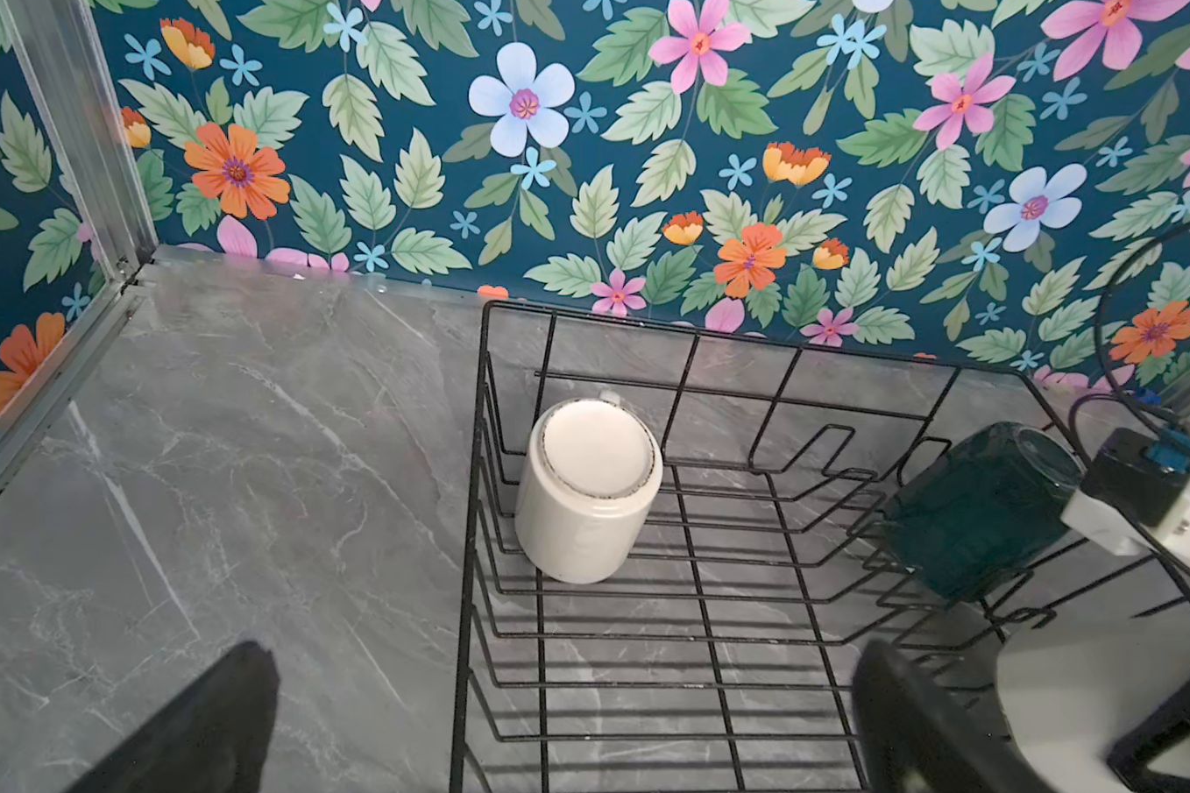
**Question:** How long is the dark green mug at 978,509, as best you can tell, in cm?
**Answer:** About 12.7 cm

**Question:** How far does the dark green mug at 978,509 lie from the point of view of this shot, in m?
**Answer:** About 0.392 m

